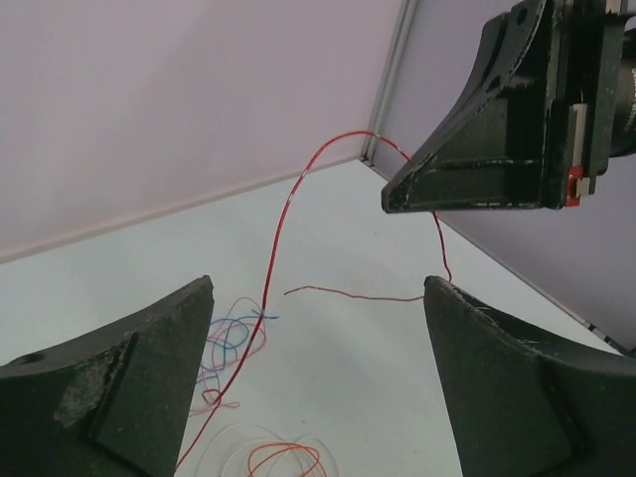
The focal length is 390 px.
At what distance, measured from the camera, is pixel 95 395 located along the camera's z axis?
0.243 ft

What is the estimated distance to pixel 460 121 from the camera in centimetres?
19.6

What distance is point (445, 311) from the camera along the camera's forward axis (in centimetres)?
12.7

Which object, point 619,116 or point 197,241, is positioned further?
point 197,241

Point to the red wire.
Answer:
(287,204)

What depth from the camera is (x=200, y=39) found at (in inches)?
23.52

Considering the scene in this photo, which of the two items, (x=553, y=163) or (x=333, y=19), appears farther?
(x=333, y=19)

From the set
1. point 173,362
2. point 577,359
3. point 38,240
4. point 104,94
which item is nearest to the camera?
point 577,359

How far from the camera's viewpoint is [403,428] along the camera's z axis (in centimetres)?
50.1

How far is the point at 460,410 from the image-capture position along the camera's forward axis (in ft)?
0.372

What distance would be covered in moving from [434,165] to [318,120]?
2.346ft

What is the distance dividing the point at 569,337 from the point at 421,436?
36.1 centimetres

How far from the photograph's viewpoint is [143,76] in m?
0.578

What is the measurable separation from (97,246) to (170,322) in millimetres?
626

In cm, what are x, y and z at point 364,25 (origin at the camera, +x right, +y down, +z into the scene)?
(8.7, -44.3, 78.9)

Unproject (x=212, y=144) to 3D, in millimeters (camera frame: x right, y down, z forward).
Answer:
(-206, -183, 731)

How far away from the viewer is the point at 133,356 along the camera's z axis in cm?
8.8

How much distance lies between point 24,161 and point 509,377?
26.33 inches
